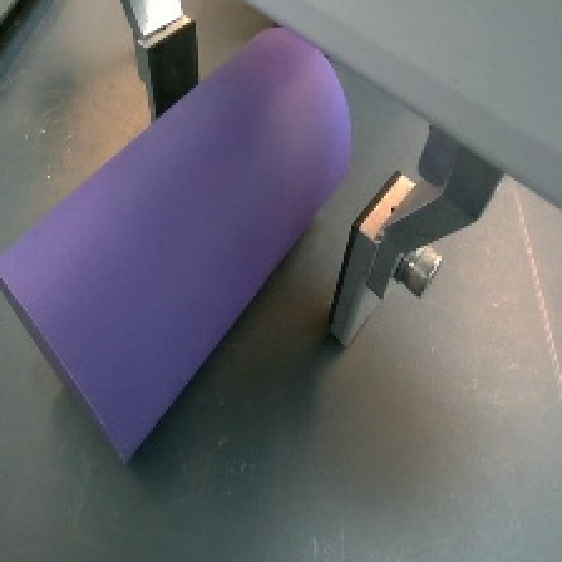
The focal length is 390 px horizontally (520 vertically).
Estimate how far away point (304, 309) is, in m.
0.136
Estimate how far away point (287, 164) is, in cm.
13.0
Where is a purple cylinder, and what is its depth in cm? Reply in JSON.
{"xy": [134, 282], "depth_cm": 10.4}
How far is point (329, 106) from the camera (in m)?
0.141
